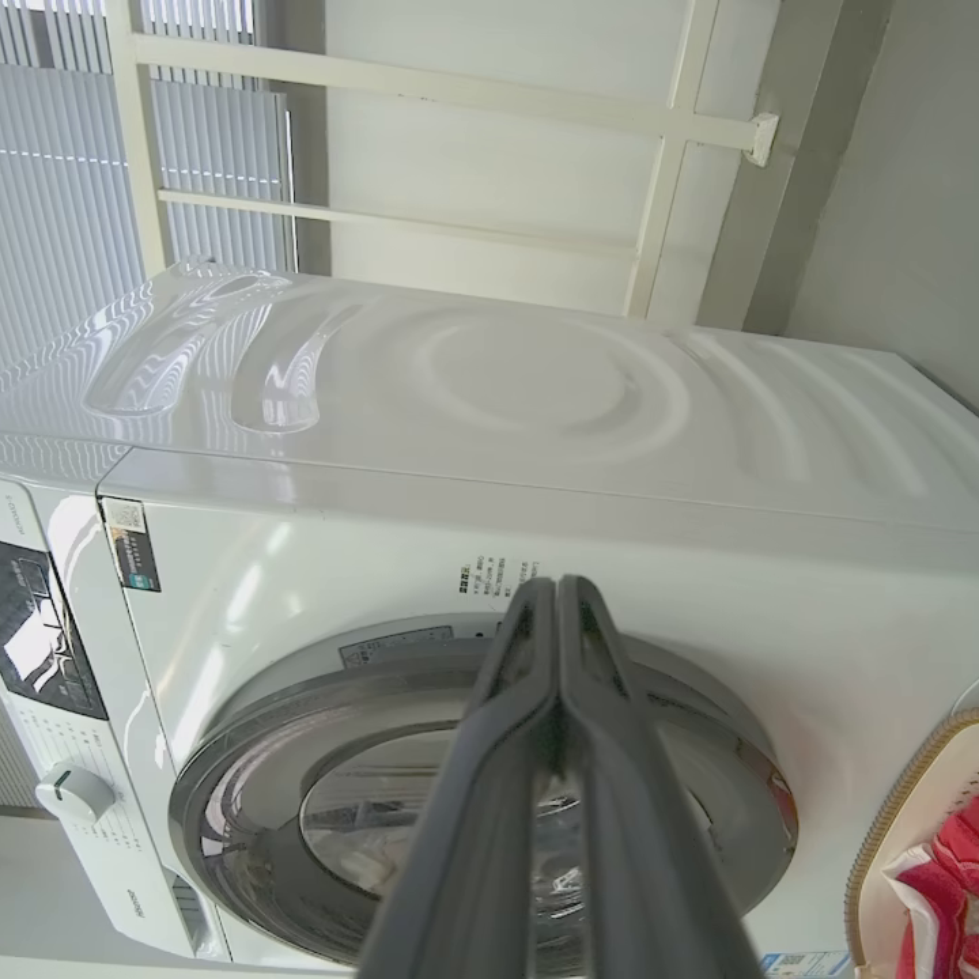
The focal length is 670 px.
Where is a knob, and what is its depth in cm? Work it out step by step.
Location: (72, 793)
Edge pixels: (50, 770), (100, 816)
Apparent size = sqrt((100 - 50)^2 + (816 - 770)^2) = 68 px
Real size ≈ 5.6 cm
Depth = focal length * real size / apparent size = 670 * 5.6 / 68 = 55.2 cm
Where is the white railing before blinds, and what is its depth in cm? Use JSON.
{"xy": [428, 82], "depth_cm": 110.8}
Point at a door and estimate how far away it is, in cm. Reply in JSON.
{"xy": [393, 798], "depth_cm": 54.8}
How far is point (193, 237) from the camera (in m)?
1.31
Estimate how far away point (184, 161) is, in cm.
126.9
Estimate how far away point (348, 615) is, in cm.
44.7
